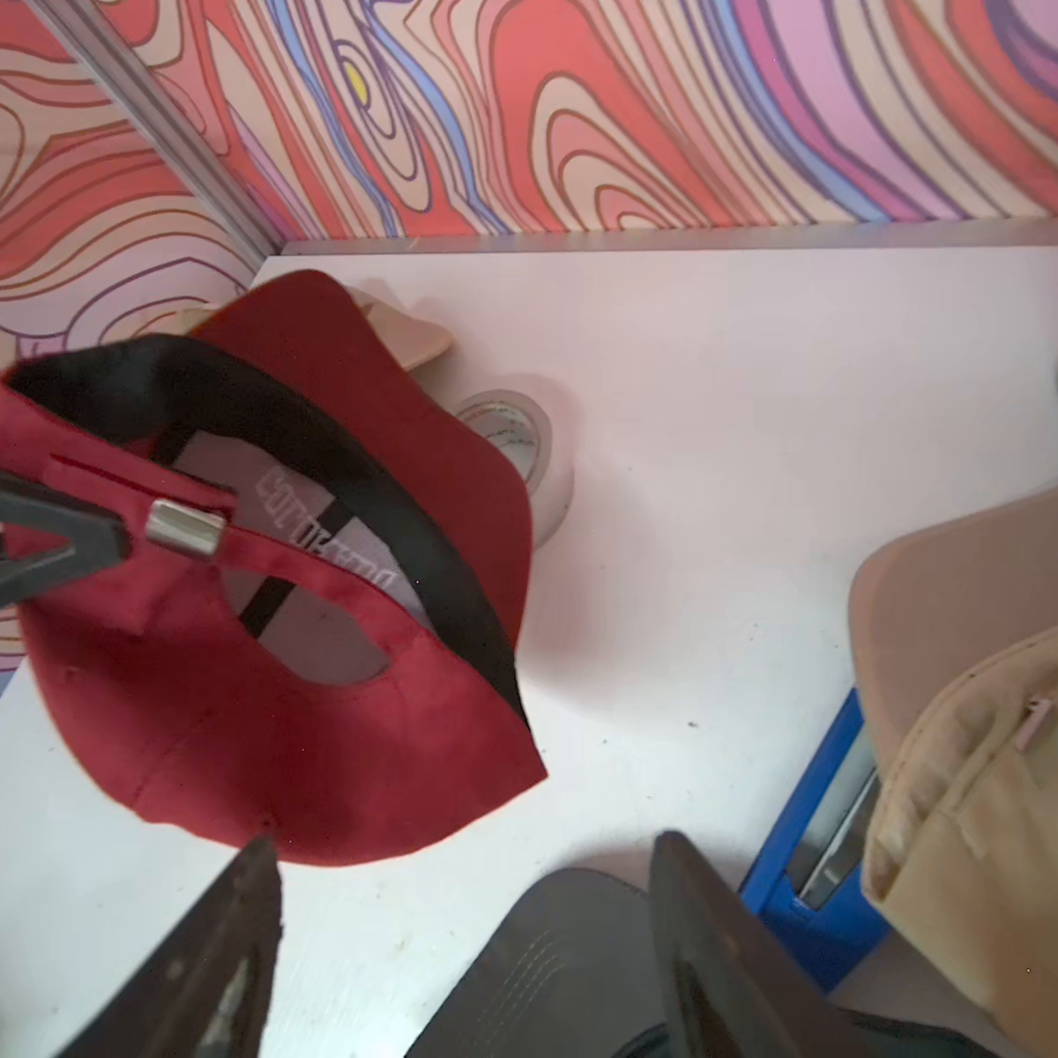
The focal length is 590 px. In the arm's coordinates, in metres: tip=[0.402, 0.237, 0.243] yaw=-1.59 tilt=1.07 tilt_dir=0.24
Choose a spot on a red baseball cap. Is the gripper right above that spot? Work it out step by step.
Red baseball cap: pixel (295, 733)
Spot straight below the gripper: (682, 900)
Error right in the picture ≈ -0.109 m
Error up in the picture ≈ 0.047 m
Picture right, in the arm's axes = (cos(yaw), sin(yaw)) = (cos(-1.59), sin(-1.59)) = (-0.019, -1.000)
Picture up, in the arm's axes = (-sin(yaw), cos(yaw)) = (1.000, -0.019)
Move = error right * picture right + error up * picture up = -0.109 * (-0.019, -1.000) + 0.047 * (1.000, -0.019) = (0.049, 0.108) m
New position = tip + move = (0.402, 0.237) + (0.049, 0.108) = (0.451, 0.345) m
Distance to move = sqrt(0.049^2 + 0.108^2) = 0.119 m
Lined up (within 0.02 m)? 0.119 >= 0.02, so no
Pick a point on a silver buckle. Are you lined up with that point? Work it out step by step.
Silver buckle: pixel (185, 532)
Spot straight below the gripper: (682, 900)
Error right in the picture ≈ -0.112 m
Error up in the picture ≈ 0.094 m
Picture right, in the arm's axes = (cos(yaw), sin(yaw)) = (cos(-1.59), sin(-1.59)) = (-0.019, -1.000)
Picture up, in the arm's axes = (-sin(yaw), cos(yaw)) = (1.000, -0.019)
Move = error right * picture right + error up * picture up = -0.112 * (-0.019, -1.000) + 0.094 * (1.000, -0.019) = (0.096, 0.110) m
New position = tip + move = (0.402, 0.237) + (0.096, 0.110) = (0.498, 0.347) m
Distance to move = sqrt(0.096^2 + 0.110^2) = 0.146 m
Lined up (within 0.02 m)? 0.146 >= 0.02, so no
